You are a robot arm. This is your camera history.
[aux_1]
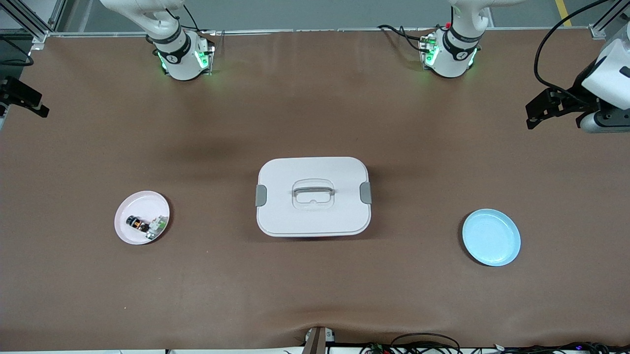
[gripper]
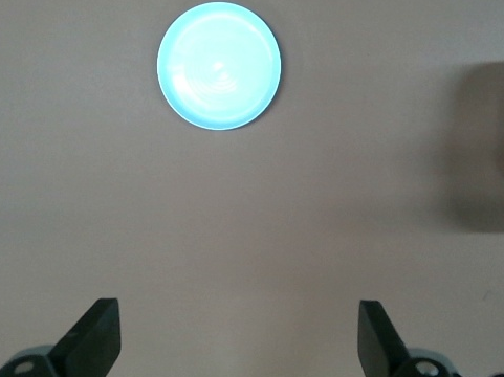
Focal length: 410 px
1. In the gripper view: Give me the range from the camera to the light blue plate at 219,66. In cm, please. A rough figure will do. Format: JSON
{"value_cm": 61}
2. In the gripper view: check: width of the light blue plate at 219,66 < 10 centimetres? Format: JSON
{"value": false}
